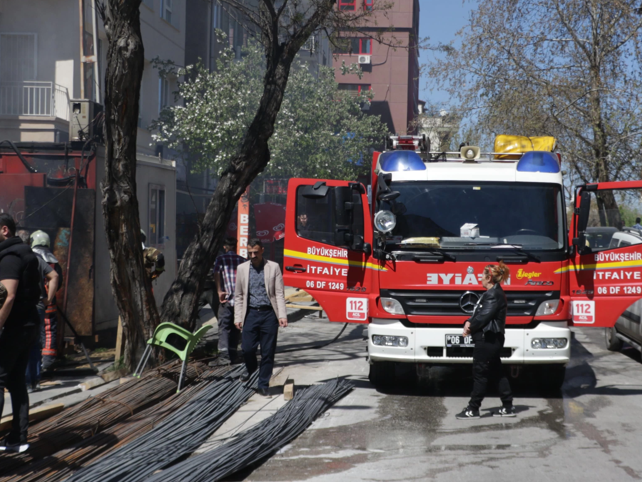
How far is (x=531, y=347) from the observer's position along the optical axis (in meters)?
10.4

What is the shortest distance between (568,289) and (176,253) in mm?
13094

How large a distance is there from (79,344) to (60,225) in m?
1.83

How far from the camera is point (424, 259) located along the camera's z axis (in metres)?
10.5

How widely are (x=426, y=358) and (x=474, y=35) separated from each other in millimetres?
19461

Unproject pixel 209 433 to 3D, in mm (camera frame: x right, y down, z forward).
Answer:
(-962, 1674, 8352)

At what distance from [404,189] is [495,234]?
1170 mm

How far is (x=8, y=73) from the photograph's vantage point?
82.1 ft

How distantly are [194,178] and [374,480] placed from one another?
3175 cm

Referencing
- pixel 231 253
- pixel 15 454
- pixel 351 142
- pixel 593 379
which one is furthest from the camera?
pixel 351 142

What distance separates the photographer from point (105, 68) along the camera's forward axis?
15379 mm

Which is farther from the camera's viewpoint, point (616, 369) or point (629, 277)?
point (616, 369)

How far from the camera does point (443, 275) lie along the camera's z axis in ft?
34.5

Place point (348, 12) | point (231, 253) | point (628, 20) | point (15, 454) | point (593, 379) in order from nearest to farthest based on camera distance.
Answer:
point (15, 454), point (593, 379), point (231, 253), point (348, 12), point (628, 20)

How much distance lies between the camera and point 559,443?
27.0 ft

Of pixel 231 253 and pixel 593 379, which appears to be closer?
pixel 593 379

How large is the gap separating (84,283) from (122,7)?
4.38m

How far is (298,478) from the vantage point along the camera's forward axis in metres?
7.12

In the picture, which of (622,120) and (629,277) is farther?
(622,120)

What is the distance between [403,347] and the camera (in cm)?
1052

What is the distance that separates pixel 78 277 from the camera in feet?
46.4

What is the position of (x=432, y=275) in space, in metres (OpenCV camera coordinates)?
(1.24, 0.38, 10.55)

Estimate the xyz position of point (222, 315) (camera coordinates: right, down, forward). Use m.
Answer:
(-1.41, 1.07, 13.81)
